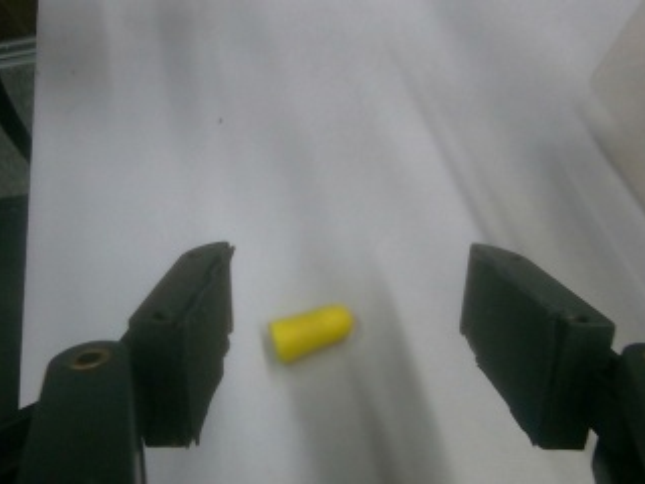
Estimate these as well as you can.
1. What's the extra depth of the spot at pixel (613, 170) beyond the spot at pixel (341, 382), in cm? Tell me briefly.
About 3.5 cm further away.
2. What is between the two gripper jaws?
A small yellow cylinder with a rounded end
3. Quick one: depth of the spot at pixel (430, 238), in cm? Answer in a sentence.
It's 15.0 cm away.
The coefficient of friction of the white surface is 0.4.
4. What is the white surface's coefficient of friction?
The white surface's coefficient of friction is 0.4.
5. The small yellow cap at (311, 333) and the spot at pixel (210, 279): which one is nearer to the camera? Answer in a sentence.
Pretty sure it's the spot at pixel (210, 279).
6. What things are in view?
Dark gripper jaws, small yellow cylinder, white surface, pale object at right edge
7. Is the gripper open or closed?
The gripper is open.
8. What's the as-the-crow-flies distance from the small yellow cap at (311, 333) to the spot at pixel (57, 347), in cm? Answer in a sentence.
That's roughly 7.8 cm.
